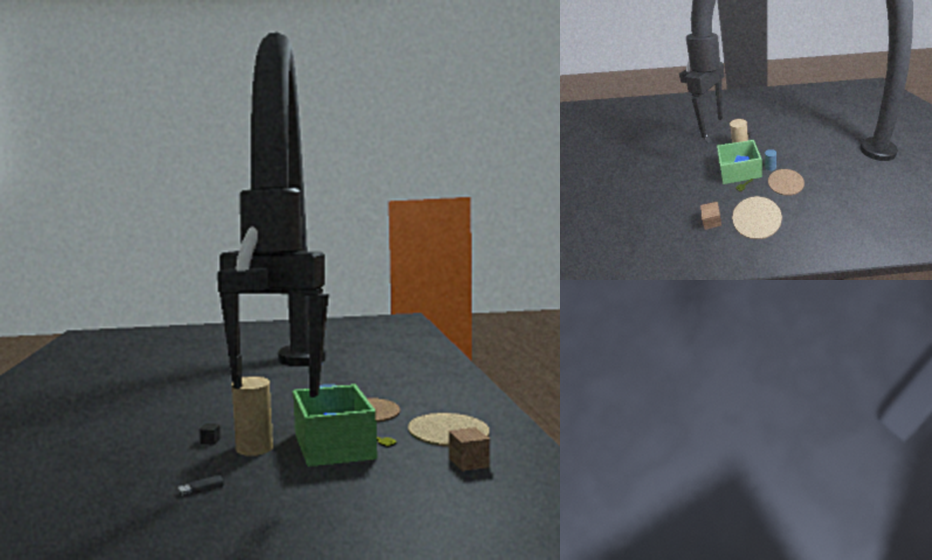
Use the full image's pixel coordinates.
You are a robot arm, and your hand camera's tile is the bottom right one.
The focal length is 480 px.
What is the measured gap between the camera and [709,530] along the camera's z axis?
219 millimetres

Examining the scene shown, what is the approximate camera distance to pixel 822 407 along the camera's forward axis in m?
0.22

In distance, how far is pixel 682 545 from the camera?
22.0 centimetres

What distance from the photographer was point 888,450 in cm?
21.2

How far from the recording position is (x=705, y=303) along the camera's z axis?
0.22m

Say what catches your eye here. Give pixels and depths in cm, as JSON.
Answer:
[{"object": "USB stick", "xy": [923, 391], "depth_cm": 20.3}]

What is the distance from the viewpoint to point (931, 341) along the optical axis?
0.21 m

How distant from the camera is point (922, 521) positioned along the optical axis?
0.684 feet
